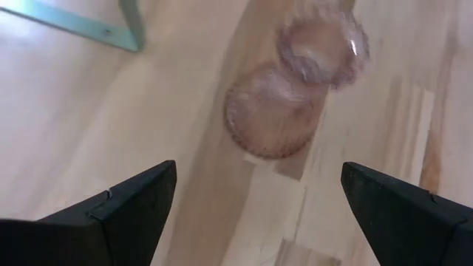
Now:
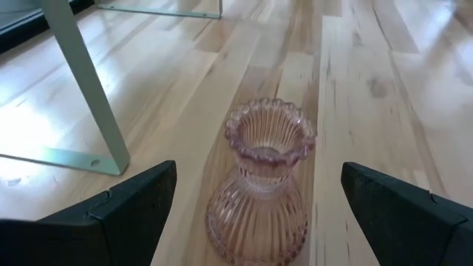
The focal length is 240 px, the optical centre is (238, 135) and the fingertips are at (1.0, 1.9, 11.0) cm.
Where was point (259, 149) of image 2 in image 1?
[301, 58]
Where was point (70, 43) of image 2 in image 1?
out of view
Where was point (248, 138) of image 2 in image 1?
[296, 42]
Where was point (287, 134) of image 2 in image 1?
[334, 52]
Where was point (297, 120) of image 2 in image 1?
[352, 45]
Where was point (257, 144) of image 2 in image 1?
[301, 50]
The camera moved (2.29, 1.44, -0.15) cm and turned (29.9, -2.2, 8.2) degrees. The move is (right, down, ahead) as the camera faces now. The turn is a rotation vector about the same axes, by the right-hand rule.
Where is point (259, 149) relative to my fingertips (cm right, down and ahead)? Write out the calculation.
Same point in image 1: (301, 58)
Lens distortion: small
Without the rotation = (301, 58) rotated by (-29.9, 2.2, -8.2) degrees = (306, 177)
Parallax in x = 306 - 259 = 47 px
Pixels from centre = 306 - 238 = 68 px
Depth = (focal length · move right - pixels from centre · move ahead) / parallax = (240 · 2.29 - 68 · (-0.15)) / 47 = (549.6 - (-10.2)) / 47 = 559.8 / 47 = 11.9 cm
Right of the camera = (x - centre x) · depth / focal length = (259 - 238) · 11.9 / 240 = 1.0 cm
Down from the camera = (y - centre y) · depth / focal length = (149 - 135) · 11.9 / 240 = 0.7 cm
From the fingertips = (right, down, depth) - fingertips = (1.0, 0.7, 11.9) - (1.0, 1.9, 11.0) = (0.0, -1.2, 0.9) cm
Would the fingertips close on that exact spot? maybe
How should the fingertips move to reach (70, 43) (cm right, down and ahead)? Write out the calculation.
Same point in image 1: out of view, so can't triangulate
Depth ≈ 11.9 cm
Right of the camera = (x - centre x) · depth / focal length = (70 - 238) · 11.9 / 240 = -8.3 cm
Down from the camera = (y - centre y) · depth / focal length = (43 - 135) · 11.9 / 240 = -4.6 cm
From the fingertips = (right, down, depth) - fingertips = (-8.3, -4.6, 11.9) - (1.0, 1.9, 11.0) = (-9.3, -6.5, 0.9) cm
Would the fingertips close on that exact spot? no
